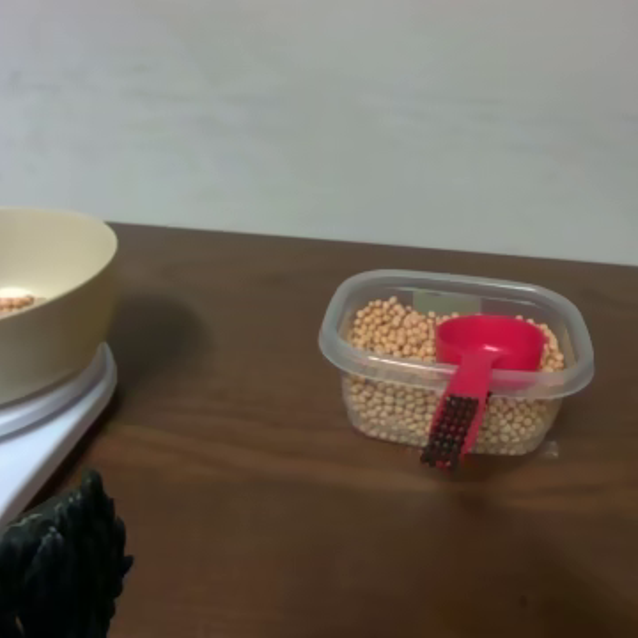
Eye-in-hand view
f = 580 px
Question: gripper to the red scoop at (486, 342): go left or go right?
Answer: Right.

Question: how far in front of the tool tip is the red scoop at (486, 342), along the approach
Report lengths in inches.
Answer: 9.8 inches.

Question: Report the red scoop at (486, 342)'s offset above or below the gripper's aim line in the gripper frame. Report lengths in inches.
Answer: Down by 3.7 inches.

